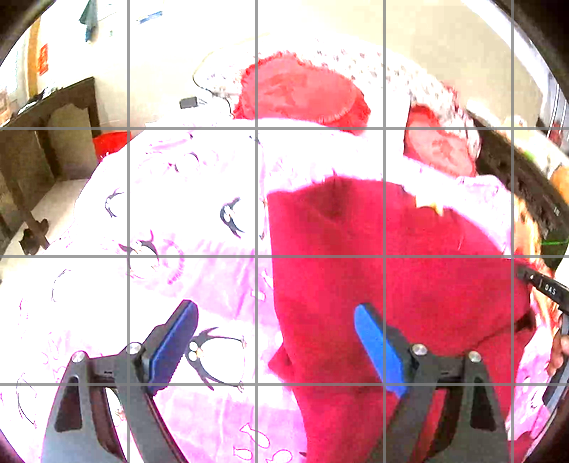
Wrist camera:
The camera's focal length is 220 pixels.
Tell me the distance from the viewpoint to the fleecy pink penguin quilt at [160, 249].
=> About 18.9 cm.
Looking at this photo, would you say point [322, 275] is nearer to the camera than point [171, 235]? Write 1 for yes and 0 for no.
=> 1
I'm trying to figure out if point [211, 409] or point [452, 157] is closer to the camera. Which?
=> Point [211, 409].
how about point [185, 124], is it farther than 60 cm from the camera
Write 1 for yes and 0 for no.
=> 0
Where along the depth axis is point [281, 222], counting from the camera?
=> About 17.2 cm.
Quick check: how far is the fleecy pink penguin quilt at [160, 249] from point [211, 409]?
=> About 14.8 cm.
